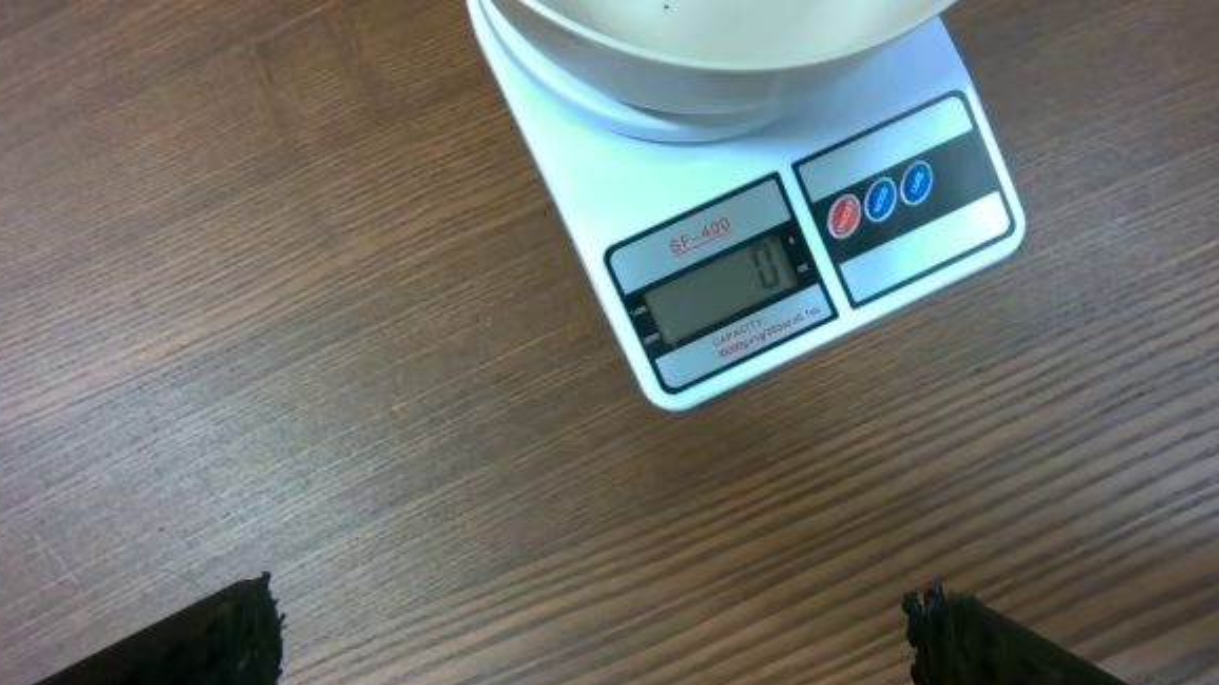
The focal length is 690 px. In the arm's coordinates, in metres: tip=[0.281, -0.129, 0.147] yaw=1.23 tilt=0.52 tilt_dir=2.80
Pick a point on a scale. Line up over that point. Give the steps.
Scale: at (768, 224)
Where the gripper would land: (611, 499)
Gap right in the image ≈ 0.054 m
Gap up in the image ≈ 0.098 m
Image right, in the arm's axes = (cos(yaw), sin(yaw)) = (cos(1.23), sin(1.23)) = (0.334, 0.942)
Image up, in the arm's axes = (-sin(yaw), cos(yaw)) = (-0.942, 0.334)
Move = gap right × image right + gap up × image up = 0.054 × (0.334, 0.942) + 0.098 × (-0.942, 0.334) = (-0.074, 0.084) m
Goal = tip + move = (0.281, -0.129) + (-0.074, 0.084) = (0.207, -0.045) m
Distance to move = √((-0.074)² + 0.084²) = 0.112 m
Already lined up (within 0.02 m)? 0.112 ≥ 0.02, so no
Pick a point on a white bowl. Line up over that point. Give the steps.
White bowl: at (642, 62)
Where the gripper would land: (611, 499)
Gap right in the image ≈ 0.006 m
Gap up in the image ≈ 0.111 m
Image right, in the arm's axes = (cos(yaw), sin(yaw)) = (cos(1.23), sin(1.23)) = (0.334, 0.942)
Image up, in the arm's axes = (-sin(yaw), cos(yaw)) = (-0.942, 0.334)
Move = gap right × image right + gap up × image up = 0.006 × (0.334, 0.942) + 0.111 × (-0.942, 0.334) = (-0.103, 0.043) m
Goal = tip + move = (0.281, -0.129) + (-0.103, 0.043) = (0.178, -0.086) m
Distance to move = √((-0.103)² + 0.043²) = 0.112 m
Already lined up (within 0.02 m)? 0.112 ≥ 0.02, so no
